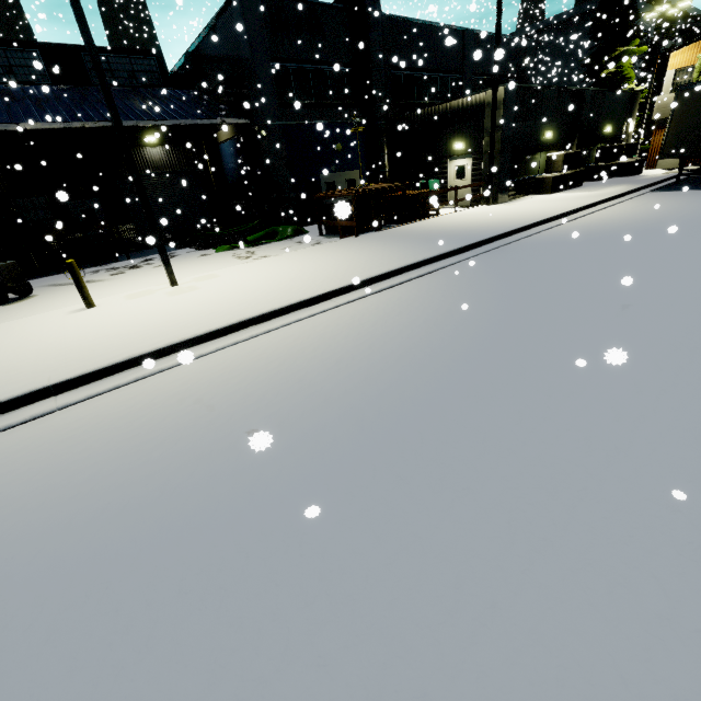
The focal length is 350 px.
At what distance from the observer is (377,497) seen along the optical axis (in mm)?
2975

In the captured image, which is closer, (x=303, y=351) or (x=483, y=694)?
(x=483, y=694)

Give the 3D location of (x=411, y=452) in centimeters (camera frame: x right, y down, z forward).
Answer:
(59, 99, 340)

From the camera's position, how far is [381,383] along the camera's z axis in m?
4.56

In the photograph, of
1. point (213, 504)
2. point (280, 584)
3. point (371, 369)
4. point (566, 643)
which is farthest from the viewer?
point (371, 369)

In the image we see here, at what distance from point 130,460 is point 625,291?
812 cm

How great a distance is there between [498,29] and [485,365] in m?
17.5

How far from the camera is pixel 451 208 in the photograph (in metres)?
19.8

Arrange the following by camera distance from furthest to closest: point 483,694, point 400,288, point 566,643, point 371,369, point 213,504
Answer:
point 400,288 > point 371,369 > point 213,504 > point 566,643 > point 483,694

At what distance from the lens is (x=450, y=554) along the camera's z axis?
8.13ft

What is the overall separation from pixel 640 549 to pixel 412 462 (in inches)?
66.0

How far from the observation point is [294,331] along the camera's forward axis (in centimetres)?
652

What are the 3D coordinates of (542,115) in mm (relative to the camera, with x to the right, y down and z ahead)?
(10069, -12307, 18359)

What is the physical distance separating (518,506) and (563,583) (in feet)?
1.90

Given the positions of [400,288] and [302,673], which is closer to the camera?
[302,673]

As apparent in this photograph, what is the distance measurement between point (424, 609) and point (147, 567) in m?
2.05

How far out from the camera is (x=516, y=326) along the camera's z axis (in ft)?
18.3

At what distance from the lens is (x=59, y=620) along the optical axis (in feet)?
7.83

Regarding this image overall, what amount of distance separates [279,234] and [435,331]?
13.2m

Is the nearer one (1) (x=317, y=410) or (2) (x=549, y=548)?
(2) (x=549, y=548)

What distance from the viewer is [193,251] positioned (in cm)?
1677

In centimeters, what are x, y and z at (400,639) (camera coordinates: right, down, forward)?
(29, 171, 207)

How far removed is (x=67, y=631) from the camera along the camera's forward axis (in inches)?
91.4
